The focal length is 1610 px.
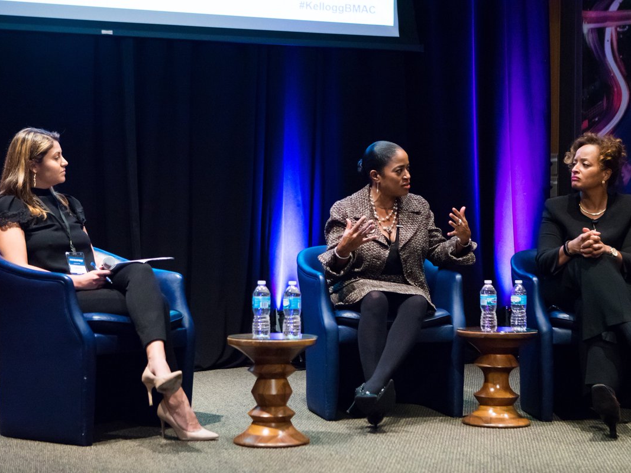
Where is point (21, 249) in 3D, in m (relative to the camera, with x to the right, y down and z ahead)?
(-1.05, 0.05, 5.74)

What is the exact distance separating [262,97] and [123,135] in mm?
915

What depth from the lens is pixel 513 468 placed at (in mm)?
4817

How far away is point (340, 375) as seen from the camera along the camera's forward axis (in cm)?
696

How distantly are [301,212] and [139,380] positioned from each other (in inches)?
121

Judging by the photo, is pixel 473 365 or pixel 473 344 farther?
pixel 473 365

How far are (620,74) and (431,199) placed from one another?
4.42ft

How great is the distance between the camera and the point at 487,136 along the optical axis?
982 cm

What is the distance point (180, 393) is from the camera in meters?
5.49

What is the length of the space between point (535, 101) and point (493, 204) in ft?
2.37

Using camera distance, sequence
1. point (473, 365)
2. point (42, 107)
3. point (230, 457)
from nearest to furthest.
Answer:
point (230, 457), point (42, 107), point (473, 365)

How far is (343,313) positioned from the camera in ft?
21.0

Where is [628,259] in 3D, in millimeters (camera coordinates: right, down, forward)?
(1249, 91, 6419)

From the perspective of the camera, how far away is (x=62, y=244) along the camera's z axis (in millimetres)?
6001

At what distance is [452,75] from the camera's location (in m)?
9.66

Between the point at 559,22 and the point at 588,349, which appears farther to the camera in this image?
the point at 559,22

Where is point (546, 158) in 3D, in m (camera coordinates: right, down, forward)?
(1.43, -0.49, 9.97)

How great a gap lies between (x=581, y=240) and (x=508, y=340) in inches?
19.7

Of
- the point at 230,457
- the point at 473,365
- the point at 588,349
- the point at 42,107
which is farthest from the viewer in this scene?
the point at 473,365

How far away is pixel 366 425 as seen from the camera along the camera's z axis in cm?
613

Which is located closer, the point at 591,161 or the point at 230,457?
the point at 230,457

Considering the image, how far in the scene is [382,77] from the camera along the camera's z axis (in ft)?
31.0

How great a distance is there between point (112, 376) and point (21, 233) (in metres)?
0.84
